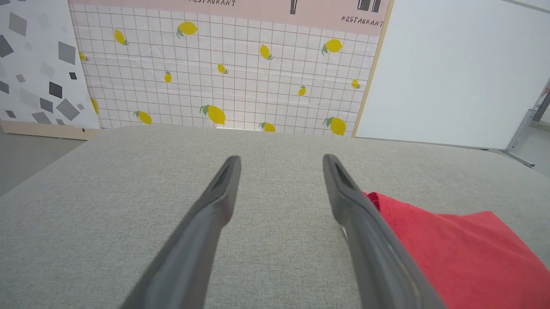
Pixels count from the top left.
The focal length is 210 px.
the surface at <472, 108> observed depth = 1163 mm
depth of the surface at <378, 123> = 1201 mm
the surface at <490, 145> camera range = 1281 mm
less depth (the surface at <142, 191> vs the surface at <240, 145>) = the surface at <142, 191>
estimated depth of the surface at <182, 159> = 354 mm
the surface at <190, 104> depth value = 968 mm
Euclidean the surface at <378, 123>–the surface at <240, 145> = 1040 mm
